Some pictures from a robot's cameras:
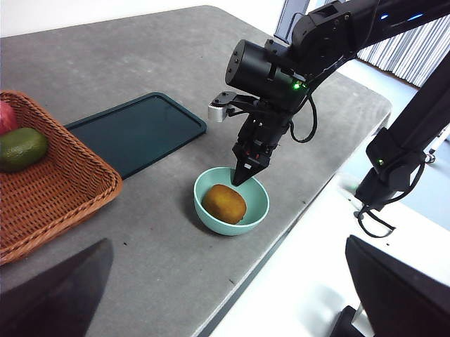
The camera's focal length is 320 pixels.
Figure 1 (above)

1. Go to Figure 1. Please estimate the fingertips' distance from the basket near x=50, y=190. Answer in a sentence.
The separation between the fingertips and the basket near x=50, y=190 measures 44.1 centimetres.
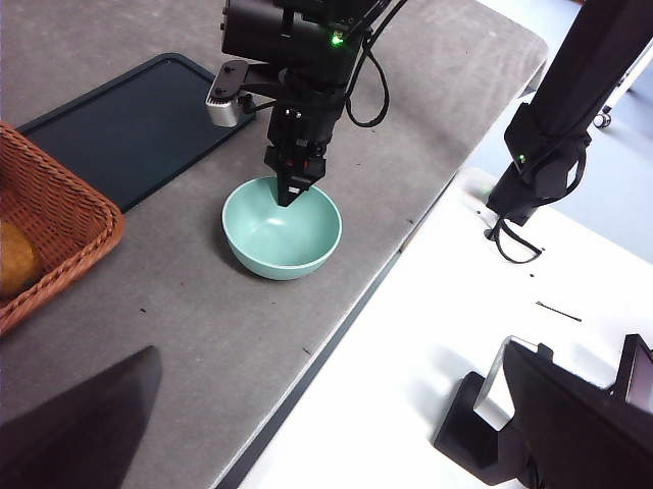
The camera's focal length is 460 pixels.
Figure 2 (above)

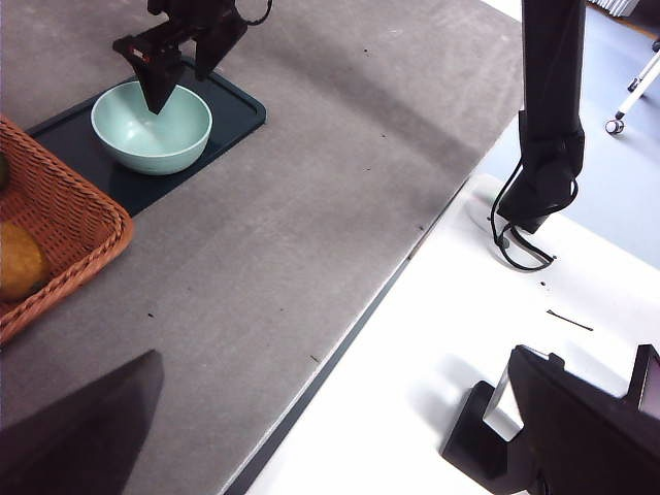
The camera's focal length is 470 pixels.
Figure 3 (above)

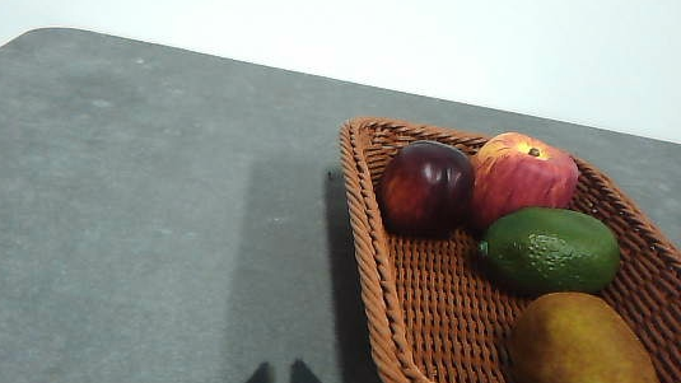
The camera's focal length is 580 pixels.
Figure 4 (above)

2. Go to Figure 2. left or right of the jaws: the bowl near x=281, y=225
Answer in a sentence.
To center on the bowl near x=281, y=225, the arm must translate left.
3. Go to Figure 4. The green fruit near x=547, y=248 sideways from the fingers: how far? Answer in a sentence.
In the left-right direction, the green fruit near x=547, y=248 is displaced from the claw by 15.2 centimetres to the right.
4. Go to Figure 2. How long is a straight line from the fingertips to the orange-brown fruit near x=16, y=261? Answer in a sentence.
The orange-brown fruit near x=16, y=261 is located 37.0 centimetres from the end effector's fingertips.
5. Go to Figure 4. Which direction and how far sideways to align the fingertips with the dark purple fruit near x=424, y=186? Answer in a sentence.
Centering the tool tip on the dark purple fruit near x=424, y=186 calls for a sideways translation of 8.8 centimetres to the right.
